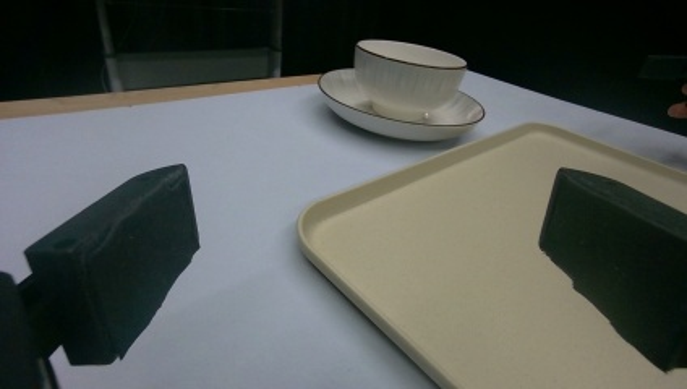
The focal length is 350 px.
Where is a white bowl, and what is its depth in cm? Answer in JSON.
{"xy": [409, 75], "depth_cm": 32.0}
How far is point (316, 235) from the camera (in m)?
0.210
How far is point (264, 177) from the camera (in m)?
0.260
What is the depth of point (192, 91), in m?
0.446
